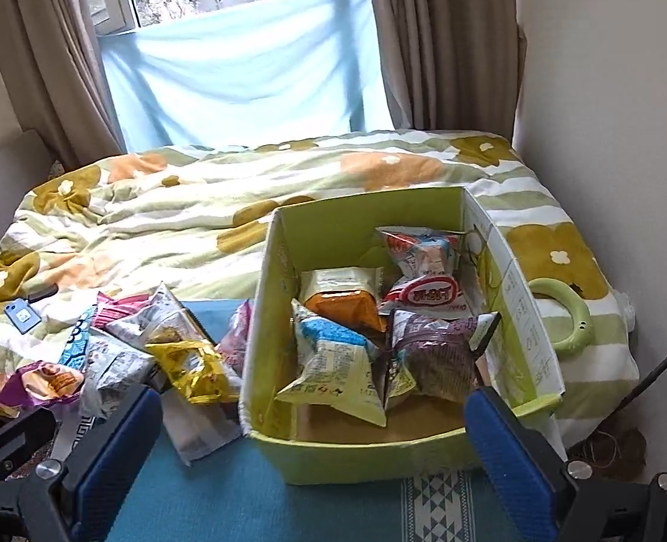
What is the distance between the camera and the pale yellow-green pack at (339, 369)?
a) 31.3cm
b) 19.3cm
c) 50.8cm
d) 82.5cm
a
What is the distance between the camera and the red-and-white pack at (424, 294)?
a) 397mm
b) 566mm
a
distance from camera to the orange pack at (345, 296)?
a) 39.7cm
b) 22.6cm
a
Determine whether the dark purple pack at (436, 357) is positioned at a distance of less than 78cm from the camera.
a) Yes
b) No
a
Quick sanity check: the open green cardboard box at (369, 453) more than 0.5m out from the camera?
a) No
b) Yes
a
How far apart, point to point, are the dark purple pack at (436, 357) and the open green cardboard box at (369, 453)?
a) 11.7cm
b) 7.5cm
a
